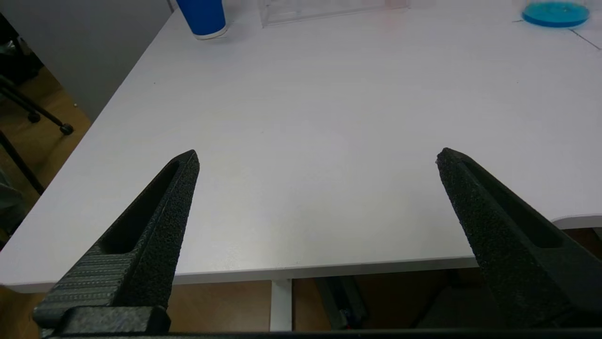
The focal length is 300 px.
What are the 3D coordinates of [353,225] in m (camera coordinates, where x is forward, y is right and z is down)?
(0.237, 0.044, 0.046)

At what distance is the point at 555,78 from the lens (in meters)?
0.32

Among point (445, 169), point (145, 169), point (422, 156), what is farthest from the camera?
point (145, 169)

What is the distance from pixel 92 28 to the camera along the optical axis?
0.78 metres

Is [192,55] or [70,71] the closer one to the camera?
[192,55]

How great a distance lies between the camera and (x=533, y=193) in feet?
0.77

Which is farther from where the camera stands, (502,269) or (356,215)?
(356,215)

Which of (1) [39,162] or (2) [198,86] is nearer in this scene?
(2) [198,86]

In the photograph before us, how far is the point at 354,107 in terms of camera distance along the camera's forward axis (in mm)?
334

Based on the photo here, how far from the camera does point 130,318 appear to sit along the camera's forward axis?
60 millimetres

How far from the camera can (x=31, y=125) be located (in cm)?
207.8

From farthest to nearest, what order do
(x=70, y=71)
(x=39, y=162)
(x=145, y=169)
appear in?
(x=39, y=162), (x=70, y=71), (x=145, y=169)

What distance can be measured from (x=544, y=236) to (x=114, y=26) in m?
0.96

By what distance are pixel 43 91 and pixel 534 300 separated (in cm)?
312.4

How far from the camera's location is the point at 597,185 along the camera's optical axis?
230 millimetres

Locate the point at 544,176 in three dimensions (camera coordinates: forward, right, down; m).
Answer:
(0.241, 0.198, 0.007)

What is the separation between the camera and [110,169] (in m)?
0.32

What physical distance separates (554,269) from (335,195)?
194 millimetres

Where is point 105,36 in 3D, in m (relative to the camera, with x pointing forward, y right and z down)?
(0.795, -0.509, -0.347)

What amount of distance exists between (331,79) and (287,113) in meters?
0.08

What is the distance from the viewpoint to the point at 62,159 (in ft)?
5.91

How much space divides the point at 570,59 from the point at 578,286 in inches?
15.55

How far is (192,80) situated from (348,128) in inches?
9.64
